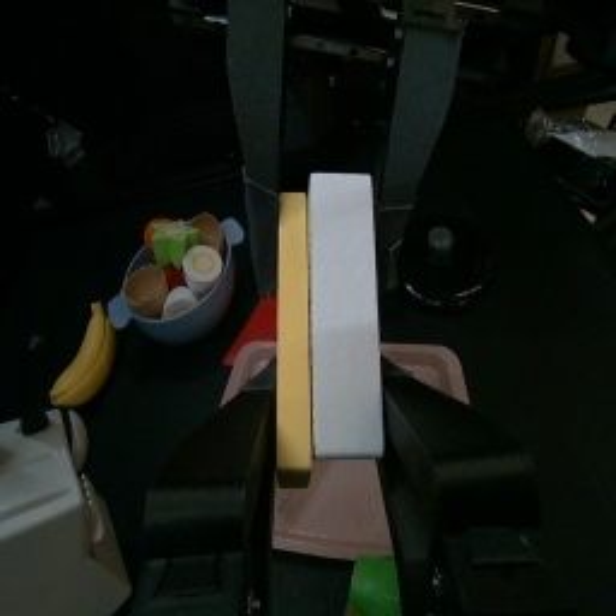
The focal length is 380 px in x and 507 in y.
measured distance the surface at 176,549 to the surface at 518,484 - 6.5 cm
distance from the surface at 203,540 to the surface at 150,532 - 1.0 cm
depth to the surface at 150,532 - 6.9 cm
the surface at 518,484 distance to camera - 7.2 cm
